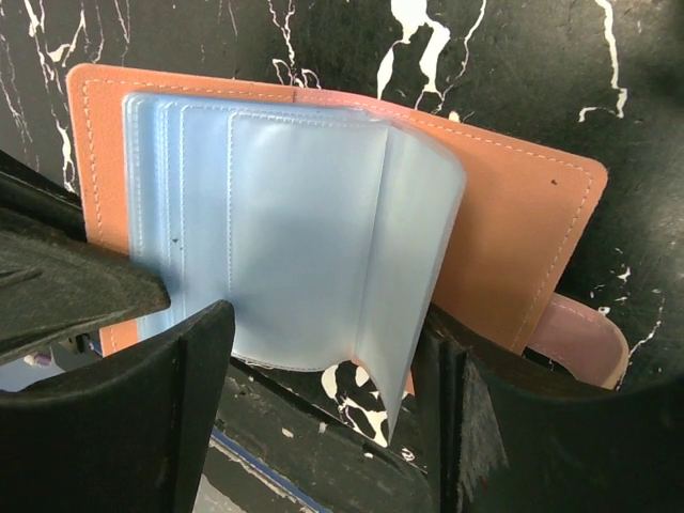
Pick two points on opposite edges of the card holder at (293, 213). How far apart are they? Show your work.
True span ≈ 9.1 cm
Edges: (128, 197), (433, 287)
Apparent span = √((433 - 128)² + (287 - 197)²) = 318 px
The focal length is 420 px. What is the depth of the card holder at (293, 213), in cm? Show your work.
Depth = focal length · true span / apparent span = 420 · 9.1 / 318 = 12.0 cm
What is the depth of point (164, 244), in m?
0.131
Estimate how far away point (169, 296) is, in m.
0.136
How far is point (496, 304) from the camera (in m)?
0.127
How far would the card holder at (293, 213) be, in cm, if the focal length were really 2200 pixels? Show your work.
Depth = focal length · true span / apparent span = 2200 · 9.1 / 318 = 63.0 cm
